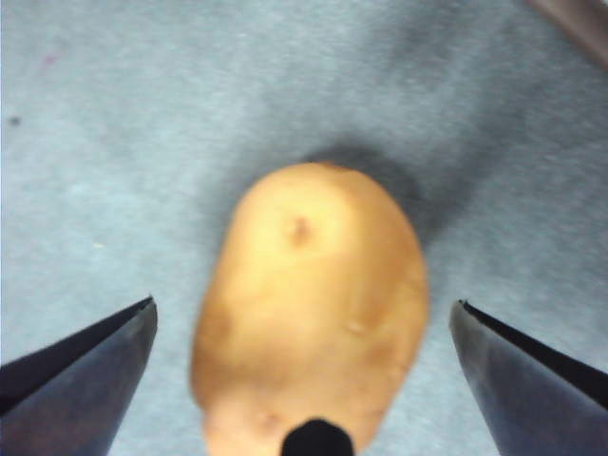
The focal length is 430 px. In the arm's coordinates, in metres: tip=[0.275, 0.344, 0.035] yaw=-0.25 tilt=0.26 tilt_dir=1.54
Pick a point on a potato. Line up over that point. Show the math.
Potato: at (309, 304)
Going straight down, the gripper lands at: (311, 309)
Gap right in the picture ~ 0.001 m
Gap up in the picture ~ 0.012 m
Picture right, in the arm's axes = (cos(yaw), sin(yaw)) = (cos(-0.25), sin(-0.25)) = (0.969, -0.247)
Picture up, in the arm's axes = (-sin(yaw), cos(yaw)) = (0.247, 0.969)
Move = gap right * picture right + gap up * picture up = 0.001 * (0.969, -0.247) + 0.012 * (0.247, 0.969) = (0.004, 0.011) m
New position = tip + move = (0.275, 0.344) + (0.004, 0.011) = (0.279, 0.355) m
Length of the move = sqrt(0.004**2 + 0.011**2) = 0.012 m
Lined up before moving (within 0.02 m)? 0.012 < 0.02, so yes
